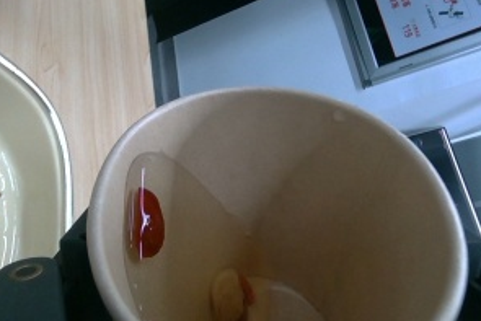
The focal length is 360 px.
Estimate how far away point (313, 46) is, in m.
1.51
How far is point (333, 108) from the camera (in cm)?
9.4
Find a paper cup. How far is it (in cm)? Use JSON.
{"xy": [278, 227], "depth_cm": 12.6}
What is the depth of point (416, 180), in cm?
8.0
